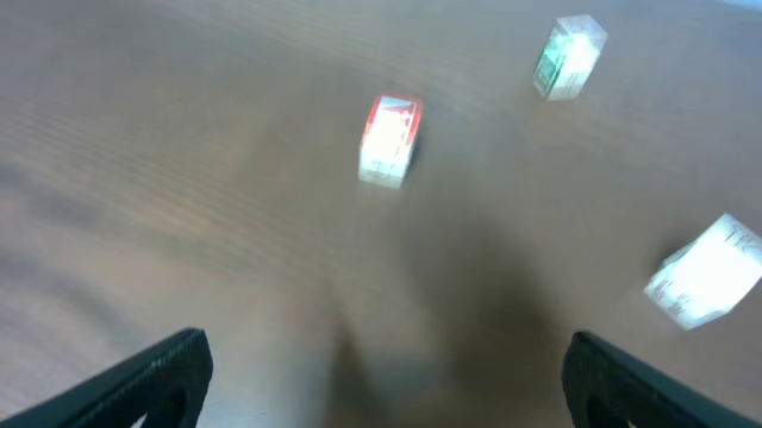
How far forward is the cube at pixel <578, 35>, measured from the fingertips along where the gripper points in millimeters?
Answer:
261
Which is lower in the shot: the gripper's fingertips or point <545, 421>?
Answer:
point <545, 421>
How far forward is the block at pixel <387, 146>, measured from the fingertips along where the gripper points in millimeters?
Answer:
157
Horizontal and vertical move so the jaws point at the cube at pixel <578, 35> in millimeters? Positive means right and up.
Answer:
[152, 67]
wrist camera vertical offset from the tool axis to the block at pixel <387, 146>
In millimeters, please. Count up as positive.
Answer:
6
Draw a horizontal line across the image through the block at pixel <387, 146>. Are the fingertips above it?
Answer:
no
